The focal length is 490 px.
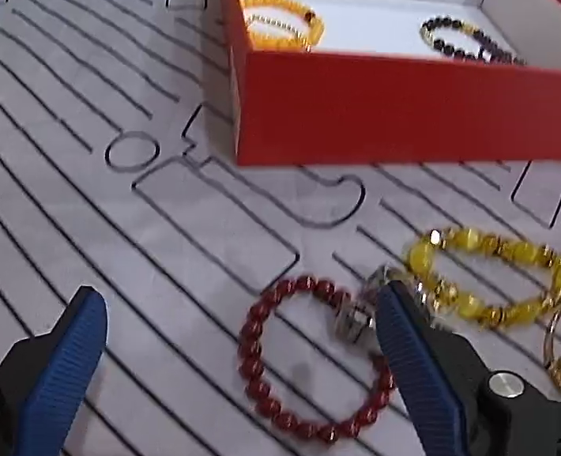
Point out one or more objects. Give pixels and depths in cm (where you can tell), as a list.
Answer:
- red bead bracelet (313,359)
- yellow bracelet (284,32)
- striped bedsheet (96,249): 18.8 cm
- dark bead bracelet (463,37)

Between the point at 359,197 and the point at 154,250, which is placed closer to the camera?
the point at 154,250

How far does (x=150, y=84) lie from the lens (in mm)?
249

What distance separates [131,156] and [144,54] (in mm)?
83

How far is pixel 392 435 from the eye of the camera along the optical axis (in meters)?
0.163

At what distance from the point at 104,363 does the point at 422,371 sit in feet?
0.385

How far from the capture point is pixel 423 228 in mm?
217

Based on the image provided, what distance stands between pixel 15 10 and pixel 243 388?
0.955 ft

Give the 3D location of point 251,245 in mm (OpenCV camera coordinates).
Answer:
(-12, 7, 201)

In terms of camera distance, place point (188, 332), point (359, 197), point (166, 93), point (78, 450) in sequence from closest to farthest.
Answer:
1. point (78, 450)
2. point (188, 332)
3. point (359, 197)
4. point (166, 93)

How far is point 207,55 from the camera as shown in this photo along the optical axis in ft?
0.887

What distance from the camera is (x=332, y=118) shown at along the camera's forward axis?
0.668ft

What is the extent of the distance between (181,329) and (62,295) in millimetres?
48

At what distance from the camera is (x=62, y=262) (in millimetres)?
182

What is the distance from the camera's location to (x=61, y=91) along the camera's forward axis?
0.236 meters

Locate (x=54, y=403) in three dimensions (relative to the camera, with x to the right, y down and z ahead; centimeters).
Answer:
(-4.2, 3.5, 8.2)

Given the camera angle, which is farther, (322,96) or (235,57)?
(235,57)

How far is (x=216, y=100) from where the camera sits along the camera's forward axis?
9.79 inches
